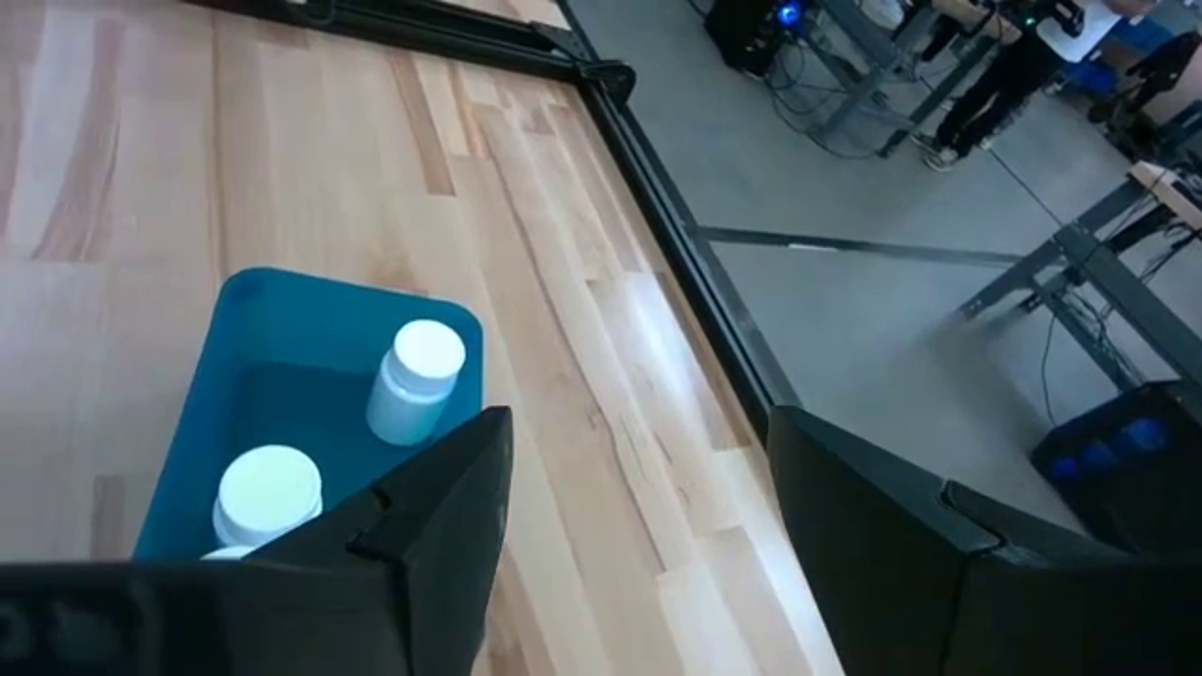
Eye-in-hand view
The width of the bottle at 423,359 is 1.5 inches.
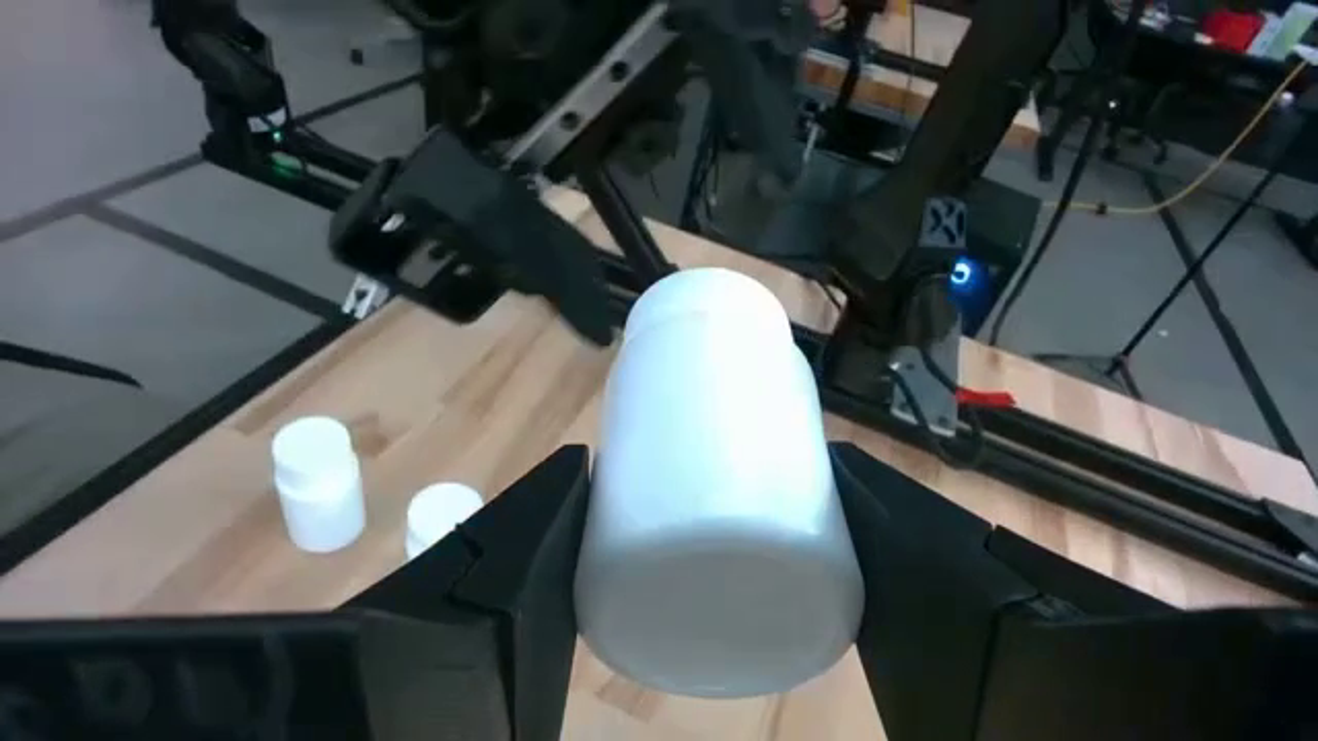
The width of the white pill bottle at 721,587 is 1.3 inches.
